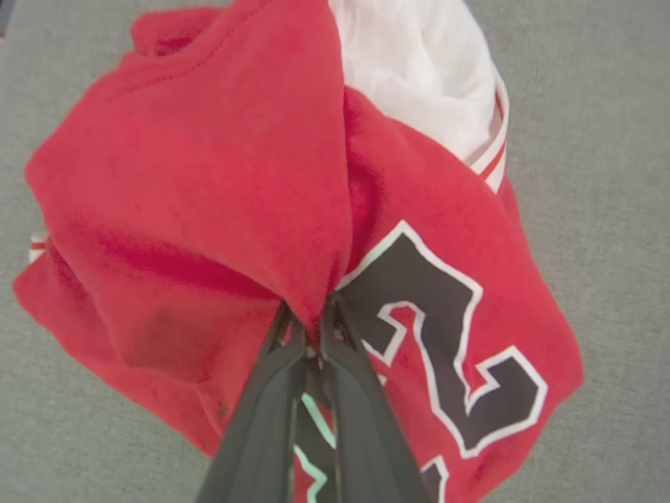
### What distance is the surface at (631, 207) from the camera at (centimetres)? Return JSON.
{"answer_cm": 17.3}

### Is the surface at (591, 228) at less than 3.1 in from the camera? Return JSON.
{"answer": false}

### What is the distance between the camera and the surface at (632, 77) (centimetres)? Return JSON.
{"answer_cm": 18.1}

